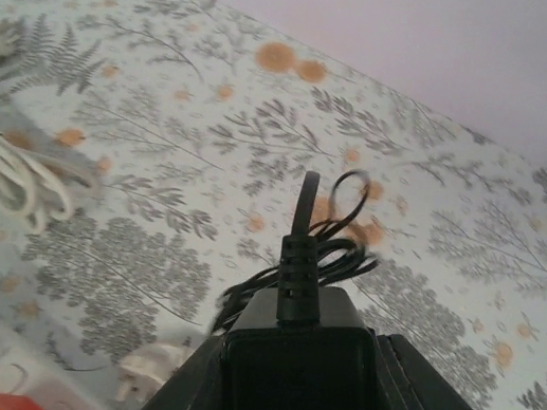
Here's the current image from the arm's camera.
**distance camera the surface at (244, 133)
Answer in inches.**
approximately 16.5 inches

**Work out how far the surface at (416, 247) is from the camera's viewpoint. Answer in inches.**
approximately 14.6 inches

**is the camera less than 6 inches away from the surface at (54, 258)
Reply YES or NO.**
NO

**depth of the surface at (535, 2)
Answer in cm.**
approximately 29.3 centimetres

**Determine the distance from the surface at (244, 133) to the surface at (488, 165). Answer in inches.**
approximately 8.9 inches

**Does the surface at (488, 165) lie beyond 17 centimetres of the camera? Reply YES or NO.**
YES

